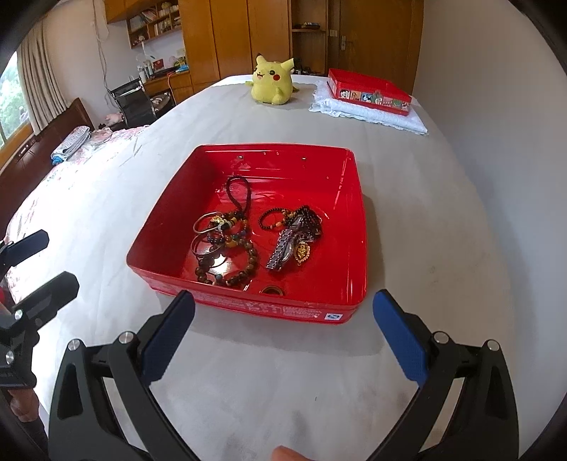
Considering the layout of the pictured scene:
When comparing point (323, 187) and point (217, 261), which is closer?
point (217, 261)

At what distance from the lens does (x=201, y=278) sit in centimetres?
24.8

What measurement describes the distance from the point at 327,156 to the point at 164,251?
10.52 inches

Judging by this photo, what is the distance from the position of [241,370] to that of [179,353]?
0.073 m

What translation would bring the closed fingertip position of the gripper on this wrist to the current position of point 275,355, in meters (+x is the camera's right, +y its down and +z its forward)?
(-0.011, 0.089, 0.068)

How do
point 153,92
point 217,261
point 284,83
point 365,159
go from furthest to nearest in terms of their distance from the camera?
1. point 153,92
2. point 284,83
3. point 365,159
4. point 217,261

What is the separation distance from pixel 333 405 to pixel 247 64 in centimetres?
234.0

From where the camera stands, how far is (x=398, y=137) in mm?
467

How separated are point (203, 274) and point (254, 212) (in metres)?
0.117

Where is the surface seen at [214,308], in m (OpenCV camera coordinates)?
(-0.080, 0.086, 0.229)

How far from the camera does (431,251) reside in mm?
263

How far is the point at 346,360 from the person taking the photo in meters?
0.190

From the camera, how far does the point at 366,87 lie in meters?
0.496

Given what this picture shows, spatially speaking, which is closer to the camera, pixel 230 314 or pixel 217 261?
pixel 230 314

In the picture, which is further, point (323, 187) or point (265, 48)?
point (265, 48)

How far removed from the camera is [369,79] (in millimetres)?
625

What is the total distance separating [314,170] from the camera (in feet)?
1.087

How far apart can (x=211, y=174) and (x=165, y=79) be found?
2502mm

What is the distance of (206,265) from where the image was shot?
0.260m

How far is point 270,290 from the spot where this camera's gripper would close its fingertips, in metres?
0.116

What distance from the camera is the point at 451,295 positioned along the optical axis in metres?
0.220

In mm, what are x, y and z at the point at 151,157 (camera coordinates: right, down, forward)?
(-323, -182, 436)

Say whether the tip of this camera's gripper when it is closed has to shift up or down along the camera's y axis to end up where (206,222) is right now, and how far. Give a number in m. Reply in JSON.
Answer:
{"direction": "up", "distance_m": 0.051}

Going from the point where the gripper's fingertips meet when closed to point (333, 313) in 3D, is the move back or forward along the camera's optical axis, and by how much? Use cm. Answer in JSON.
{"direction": "forward", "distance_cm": 5.6}

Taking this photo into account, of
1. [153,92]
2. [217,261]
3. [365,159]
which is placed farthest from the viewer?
[153,92]

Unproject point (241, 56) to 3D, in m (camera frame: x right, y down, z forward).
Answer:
(-0.418, -1.681, 1.550)

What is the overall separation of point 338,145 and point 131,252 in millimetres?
419
